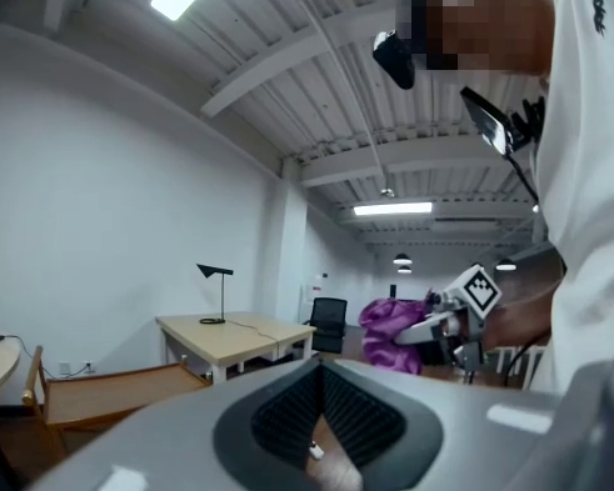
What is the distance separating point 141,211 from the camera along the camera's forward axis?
3.551 feet

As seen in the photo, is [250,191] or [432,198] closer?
[250,191]

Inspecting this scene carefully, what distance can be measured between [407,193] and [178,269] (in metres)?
3.041

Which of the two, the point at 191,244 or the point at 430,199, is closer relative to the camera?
the point at 191,244

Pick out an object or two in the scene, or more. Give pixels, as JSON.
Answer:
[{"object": "shelf", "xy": [106, 387]}]

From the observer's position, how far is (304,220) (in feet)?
7.807

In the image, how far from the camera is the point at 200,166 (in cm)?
148.3

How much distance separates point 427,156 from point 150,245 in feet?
8.018

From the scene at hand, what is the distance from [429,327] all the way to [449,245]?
4971 mm

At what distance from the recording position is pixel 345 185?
2758 millimetres

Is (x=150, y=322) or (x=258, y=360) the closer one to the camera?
(x=150, y=322)

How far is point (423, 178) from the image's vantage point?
2.274 m

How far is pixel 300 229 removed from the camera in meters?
2.311

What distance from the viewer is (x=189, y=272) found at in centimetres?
134.0

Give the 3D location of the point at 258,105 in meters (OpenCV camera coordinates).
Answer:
(-0.452, -1.361, 1.604)

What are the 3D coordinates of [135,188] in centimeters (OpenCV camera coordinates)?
(-119.6, -44.6, 104.5)

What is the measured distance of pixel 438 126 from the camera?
1491 mm

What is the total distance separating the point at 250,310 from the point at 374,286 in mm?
3675
